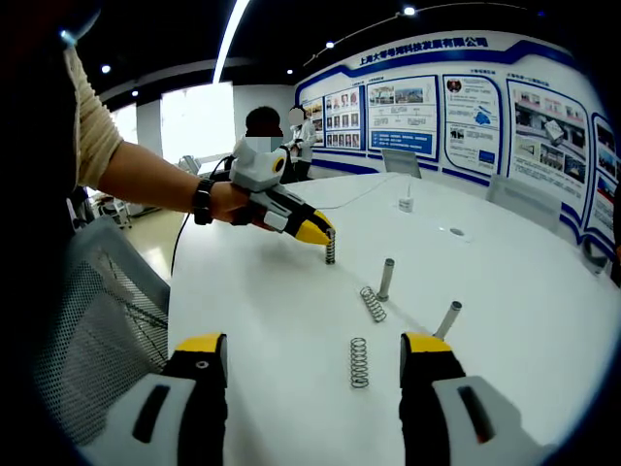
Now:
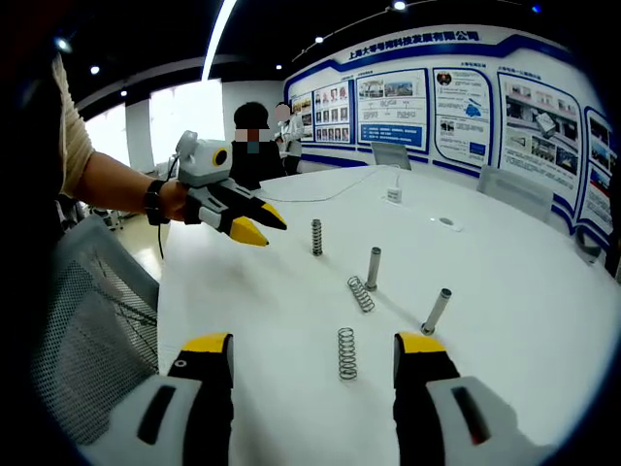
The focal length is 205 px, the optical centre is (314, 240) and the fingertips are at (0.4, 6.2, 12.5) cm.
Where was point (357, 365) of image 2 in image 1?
[369, 374]
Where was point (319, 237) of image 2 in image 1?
[333, 246]
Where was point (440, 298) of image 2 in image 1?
[450, 310]
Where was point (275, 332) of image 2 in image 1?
[286, 340]
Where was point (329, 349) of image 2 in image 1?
[340, 358]
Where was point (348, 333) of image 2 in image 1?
[361, 343]
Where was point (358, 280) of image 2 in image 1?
[370, 290]
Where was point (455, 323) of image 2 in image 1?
[465, 335]
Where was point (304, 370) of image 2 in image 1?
[315, 378]
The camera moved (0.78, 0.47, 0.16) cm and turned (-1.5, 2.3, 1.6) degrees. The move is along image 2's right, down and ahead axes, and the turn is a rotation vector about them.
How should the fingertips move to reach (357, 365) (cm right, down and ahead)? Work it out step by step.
Match in image 1: (369, 374)
Lens distortion: too large to triangulate
Estimated depth ≈ 15.9 cm
Right of the camera ≈ 3.9 cm
Down from the camera ≈ 11.4 cm
From the fingertips = (right, down, depth) - fingertips = (3.9, 11.4, 15.9) - (0.4, 6.2, 12.5) = (3.5, 5.2, 3.4) cm
Between the fingers? no
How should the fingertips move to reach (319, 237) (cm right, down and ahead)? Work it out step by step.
Match in image 1: (333, 246)
Lens distortion: small
Without the rotation = (333, 246) rotated by (1.5, -2.3, -1.6) degrees = (325, 240)
Parallax in x = 325 - 319 = 6 px, too small to triangulate
Estimated depth ≈ 31.2 cm
Right of the camera = (x - centre x) · depth / focal length = (319 - 314) · 31.2 / 205 = 0.8 cm
Down from the camera = (y - centre y) · depth / focal length = (237 - 240) · 31.2 / 205 = -0.5 cm
From the fingertips = (right, down, depth) - fingertips = (0.8, -0.5, 31.2) - (0.4, 6.2, 12.5) = (0.4, -6.7, 18.7) cm
Between the fingers? no
